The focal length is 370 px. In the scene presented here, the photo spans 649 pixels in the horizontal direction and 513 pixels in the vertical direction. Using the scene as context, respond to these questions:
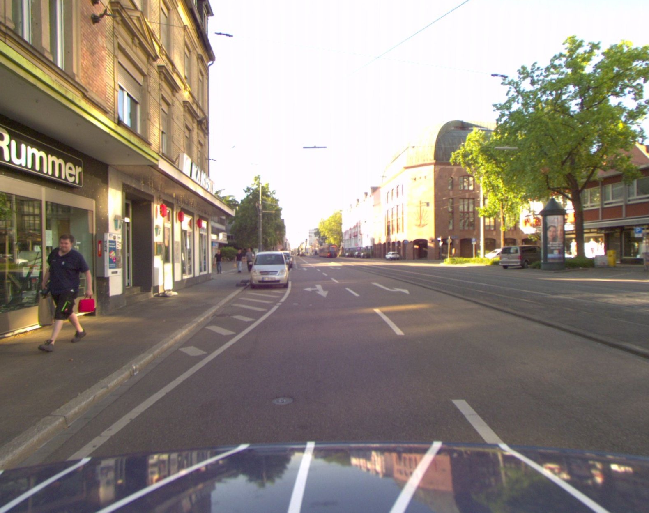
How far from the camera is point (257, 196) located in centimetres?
6283

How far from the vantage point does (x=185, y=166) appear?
12.6 metres

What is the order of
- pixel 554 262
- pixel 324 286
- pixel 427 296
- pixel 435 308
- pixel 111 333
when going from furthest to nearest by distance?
pixel 554 262 → pixel 324 286 → pixel 427 296 → pixel 435 308 → pixel 111 333

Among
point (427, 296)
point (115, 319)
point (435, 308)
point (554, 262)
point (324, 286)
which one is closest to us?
point (115, 319)

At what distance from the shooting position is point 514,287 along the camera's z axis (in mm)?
14792

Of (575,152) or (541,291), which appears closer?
(541,291)

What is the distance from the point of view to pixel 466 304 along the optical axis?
10783 mm

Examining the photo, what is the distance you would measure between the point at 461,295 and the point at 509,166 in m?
25.5

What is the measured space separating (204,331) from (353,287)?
31.0 feet

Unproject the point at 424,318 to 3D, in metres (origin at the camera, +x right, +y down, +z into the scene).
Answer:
(2.37, 1.46, 9.01)

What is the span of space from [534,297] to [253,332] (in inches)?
358

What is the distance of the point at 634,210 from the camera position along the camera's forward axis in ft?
104

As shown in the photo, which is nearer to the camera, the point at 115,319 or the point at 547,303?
the point at 115,319

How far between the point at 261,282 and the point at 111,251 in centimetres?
751

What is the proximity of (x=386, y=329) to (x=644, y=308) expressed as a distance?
22.5 ft

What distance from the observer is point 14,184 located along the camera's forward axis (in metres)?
5.96

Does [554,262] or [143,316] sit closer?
[143,316]

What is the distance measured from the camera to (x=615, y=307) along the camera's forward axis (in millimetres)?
9874

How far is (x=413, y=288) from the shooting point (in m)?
15.4

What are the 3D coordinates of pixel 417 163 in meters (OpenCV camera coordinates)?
(15.57, -15.62, 63.61)

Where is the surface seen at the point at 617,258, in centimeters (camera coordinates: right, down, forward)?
(2744, 17, 3623)

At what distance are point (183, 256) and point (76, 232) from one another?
7.87 m

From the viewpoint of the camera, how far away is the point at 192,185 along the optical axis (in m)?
12.4
